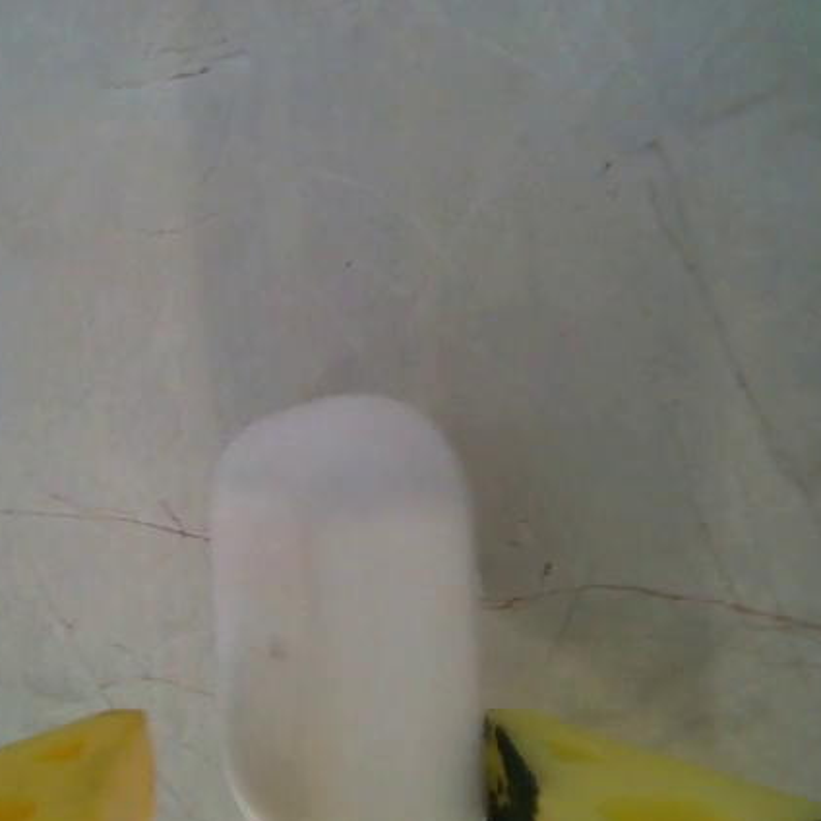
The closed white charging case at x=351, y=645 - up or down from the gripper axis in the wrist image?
up
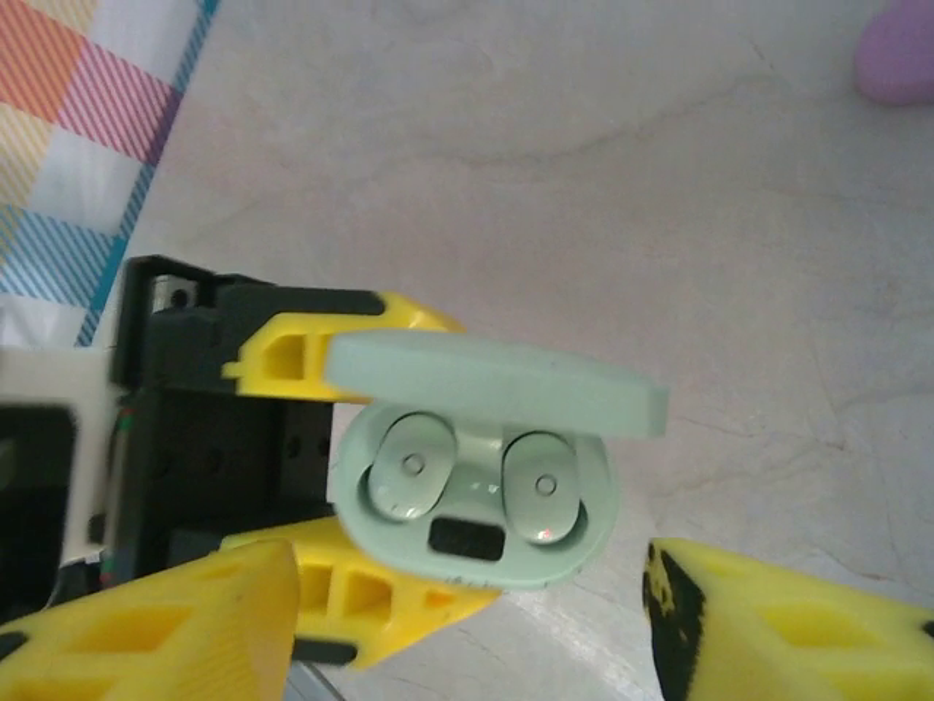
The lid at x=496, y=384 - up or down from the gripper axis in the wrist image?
up
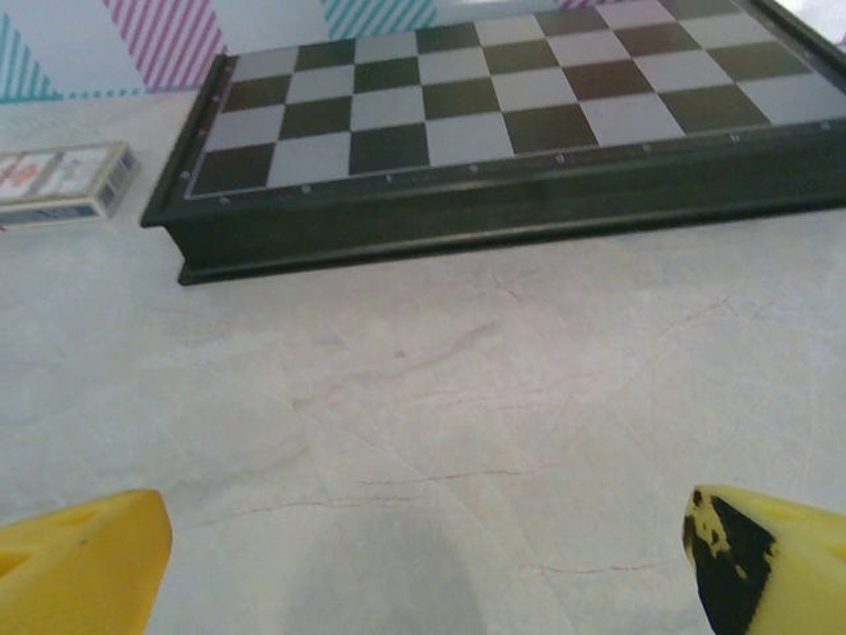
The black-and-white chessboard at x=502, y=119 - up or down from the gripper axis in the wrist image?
up
